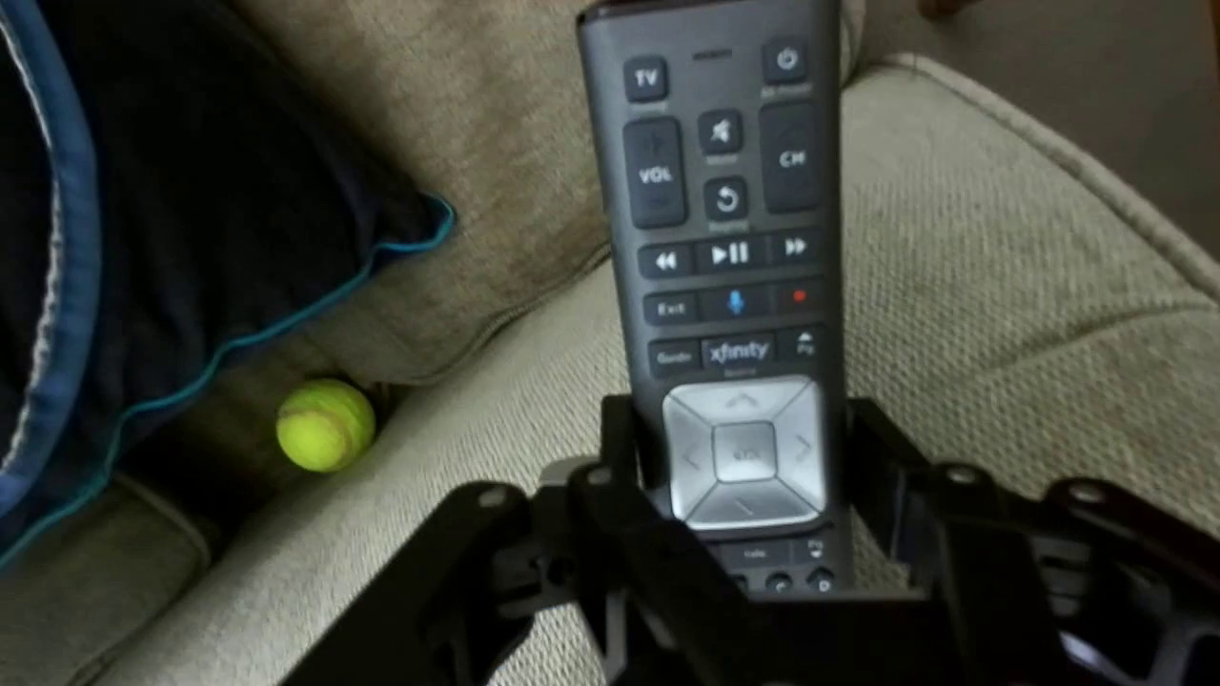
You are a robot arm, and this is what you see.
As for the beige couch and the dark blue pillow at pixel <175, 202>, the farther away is the dark blue pillow.
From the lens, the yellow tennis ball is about 0.464 m away.
